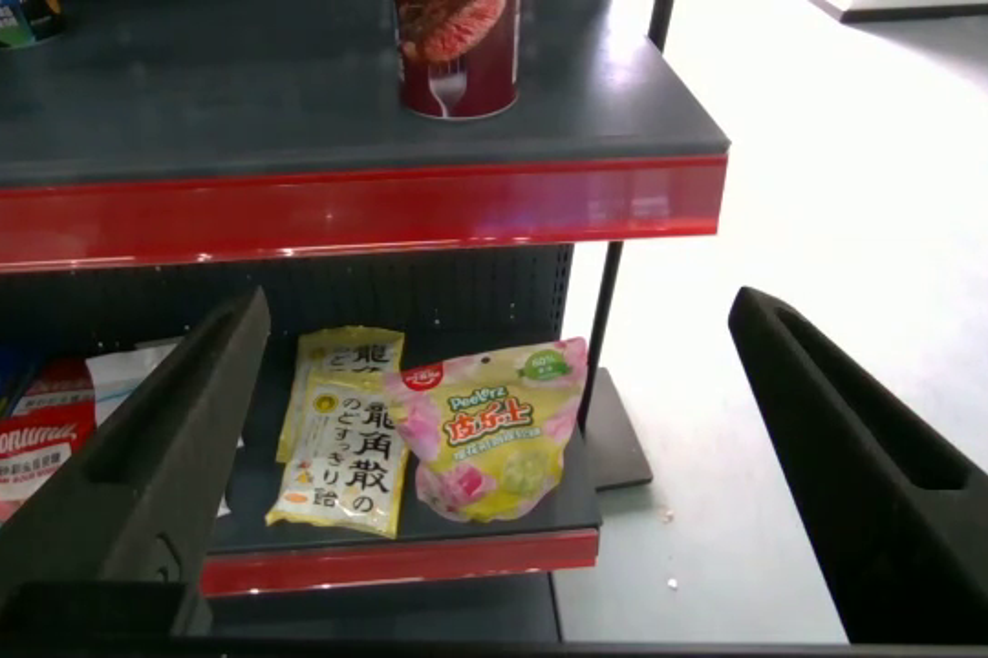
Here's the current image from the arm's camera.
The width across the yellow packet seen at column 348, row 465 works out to 119 mm.
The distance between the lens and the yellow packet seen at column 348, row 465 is 640 mm.
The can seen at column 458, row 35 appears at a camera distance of 292 mm.
